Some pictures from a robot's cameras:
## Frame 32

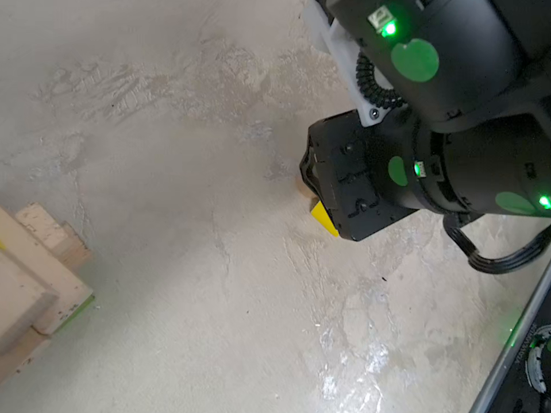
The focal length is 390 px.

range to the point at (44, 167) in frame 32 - 308 mm
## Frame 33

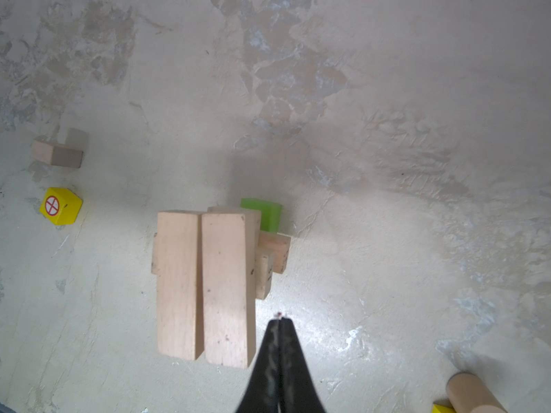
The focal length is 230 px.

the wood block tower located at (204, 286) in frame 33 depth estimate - 124 mm
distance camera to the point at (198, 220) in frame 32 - 316 mm
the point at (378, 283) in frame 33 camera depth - 199 mm
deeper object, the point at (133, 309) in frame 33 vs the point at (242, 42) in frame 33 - The point at (133, 309) in frame 33
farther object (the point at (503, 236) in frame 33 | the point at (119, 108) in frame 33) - The point at (119, 108) in frame 33
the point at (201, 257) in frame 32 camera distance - 309 mm
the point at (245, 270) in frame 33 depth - 118 mm
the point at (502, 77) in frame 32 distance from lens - 110 mm
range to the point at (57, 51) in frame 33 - 275 mm
